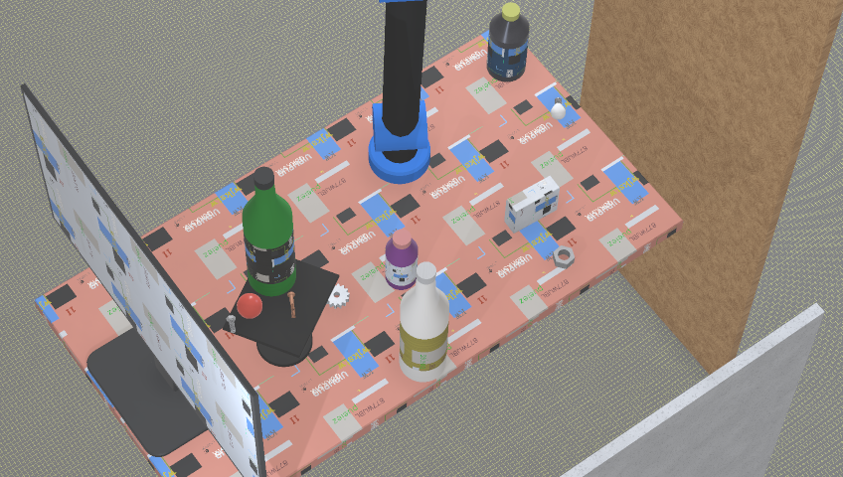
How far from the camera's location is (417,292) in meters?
3.39

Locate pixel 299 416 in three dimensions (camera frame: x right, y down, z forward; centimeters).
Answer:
(-19.3, 28.3, 355.4)

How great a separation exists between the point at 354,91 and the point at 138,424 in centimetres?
155.5

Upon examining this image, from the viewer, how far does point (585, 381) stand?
180.48 inches

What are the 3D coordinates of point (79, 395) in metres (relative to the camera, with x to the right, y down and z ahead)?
(-0.696, 0.318, 4.549)

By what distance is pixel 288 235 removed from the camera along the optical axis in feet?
11.05

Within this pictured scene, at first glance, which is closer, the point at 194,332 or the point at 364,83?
the point at 194,332

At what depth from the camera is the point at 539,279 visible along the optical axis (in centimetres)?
368.5

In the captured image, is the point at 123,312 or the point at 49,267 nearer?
the point at 123,312

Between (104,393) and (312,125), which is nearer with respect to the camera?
(104,393)

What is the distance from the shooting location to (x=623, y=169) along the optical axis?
3794mm

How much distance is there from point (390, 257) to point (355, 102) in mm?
1361

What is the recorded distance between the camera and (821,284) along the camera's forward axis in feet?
15.44

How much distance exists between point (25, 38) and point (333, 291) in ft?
5.28

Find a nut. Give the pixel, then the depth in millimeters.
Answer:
(564,251), 3702 millimeters

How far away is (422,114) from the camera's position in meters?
3.67

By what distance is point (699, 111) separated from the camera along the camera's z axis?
4.01 m

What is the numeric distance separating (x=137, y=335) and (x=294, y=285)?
289mm
